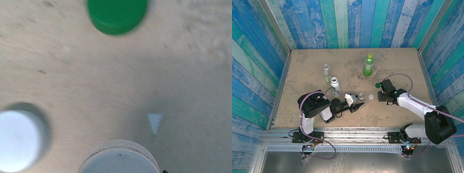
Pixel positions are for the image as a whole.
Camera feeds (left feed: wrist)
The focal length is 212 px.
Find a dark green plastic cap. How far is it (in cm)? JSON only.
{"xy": [117, 8], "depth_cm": 13.0}
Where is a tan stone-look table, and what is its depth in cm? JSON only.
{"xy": [213, 67], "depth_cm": 13.6}
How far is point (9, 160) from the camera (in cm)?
13.0
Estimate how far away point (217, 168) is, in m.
0.134
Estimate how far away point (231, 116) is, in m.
0.134
